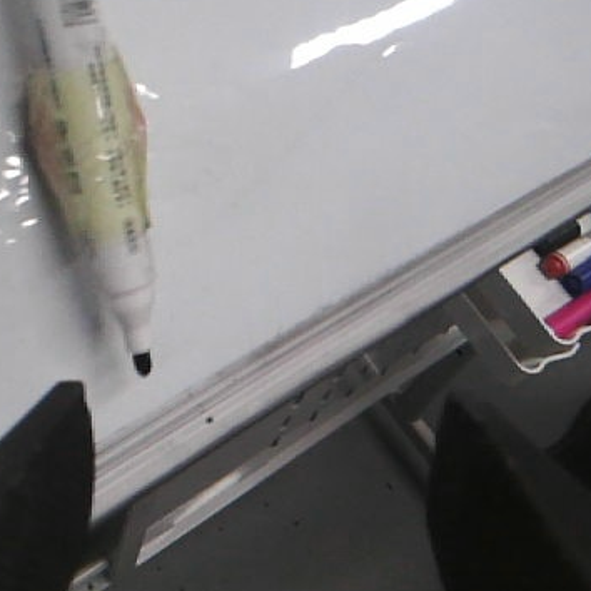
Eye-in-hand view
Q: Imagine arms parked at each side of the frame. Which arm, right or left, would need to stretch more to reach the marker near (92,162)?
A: right
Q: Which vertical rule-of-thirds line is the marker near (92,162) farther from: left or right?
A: right
